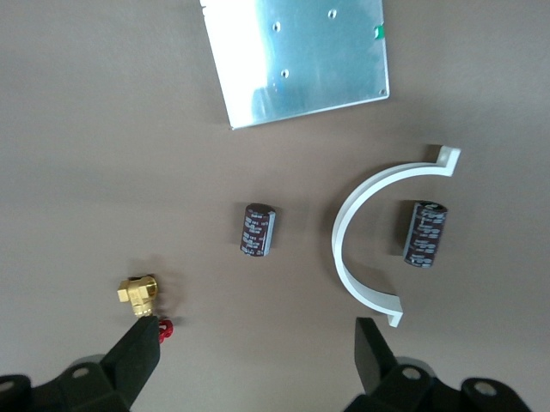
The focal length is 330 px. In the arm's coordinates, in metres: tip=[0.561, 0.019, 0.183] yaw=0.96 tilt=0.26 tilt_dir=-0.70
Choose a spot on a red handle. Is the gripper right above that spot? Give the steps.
Red handle: pixel (166, 328)
Going straight down, the gripper lands at: (270, 216)
Offset right in the picture ≈ -0.123 m
Offset up in the picture ≈ -0.140 m
Picture right, in the arm's axes = (cos(yaw), sin(yaw)) = (cos(0.96), sin(0.96)) = (0.574, 0.819)
Picture up, in the arm's axes = (-sin(yaw), cos(yaw)) = (-0.819, 0.574)
Move = offset right × picture right + offset up × picture up = -0.123 × (0.574, 0.819) + (-0.140) × (-0.819, 0.574) = (0.044, -0.181) m
Goal = tip + move = (0.561, 0.019) + (0.044, -0.181) = (0.605, -0.162) m
Distance to move = √(0.044² + (-0.181)²) = 0.186 m
Lined up (within 0.02 m)? 0.186 ≥ 0.02, so no
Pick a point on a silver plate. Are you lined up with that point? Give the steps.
Silver plate: pixel (296, 56)
Going straight down, the gripper lands at: (270, 216)
Offset right in the picture ≈ 0.024 m
Offset up in the picture ≈ 0.139 m
Picture right, in the arm's axes = (cos(yaw), sin(yaw)) = (cos(0.96), sin(0.96)) = (0.574, 0.819)
Picture up, in the arm's axes = (-sin(yaw), cos(yaw)) = (-0.819, 0.574)
Move = offset right × picture right + offset up × picture up = 0.024 × (0.574, 0.819) + 0.139 × (-0.819, 0.574) = (-0.100, 0.099) m
Goal = tip + move = (0.561, 0.019) + (-0.100, 0.099) = (0.461, 0.118) m
Distance to move = √((-0.100)² + 0.099²) = 0.141 m
Lined up (within 0.02 m)? 0.141 ≥ 0.02, so no
